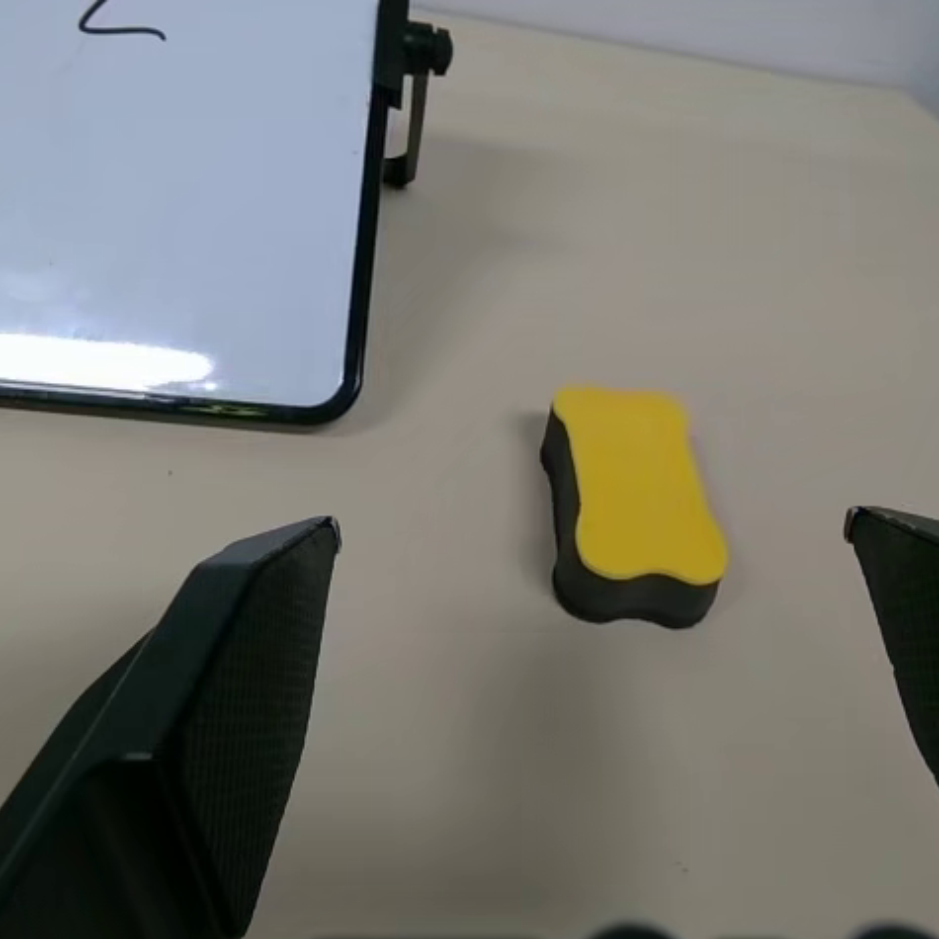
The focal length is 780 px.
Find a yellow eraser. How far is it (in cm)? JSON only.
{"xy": [643, 554], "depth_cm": 17.5}
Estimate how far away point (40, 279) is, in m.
0.195
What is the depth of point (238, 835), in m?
0.069
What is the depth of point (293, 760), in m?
0.086
